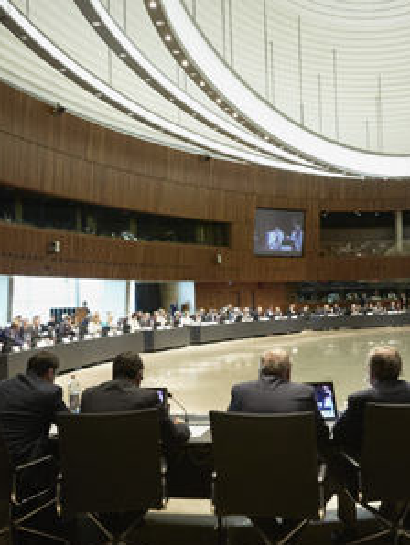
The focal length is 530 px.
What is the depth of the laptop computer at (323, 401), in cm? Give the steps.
Endpoints: (319, 381), (334, 420)
Actual span ~ 30.0 cm
Apparent span = sqrt((334 - 319)**2 + (420 - 381)**2) = 42 px
Depth = focal length * actual span / apparent span = 530 * 30.0 / 42 = 378.6 cm
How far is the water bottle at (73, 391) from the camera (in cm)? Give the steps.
Endpoints: (74, 374), (74, 413)
Actual span ~ 30.0 cm
Apparent span = 413 - 374 = 39 px
Depth = focal length * actual span / apparent span = 530 * 30.0 / 39 = 407.7 cm
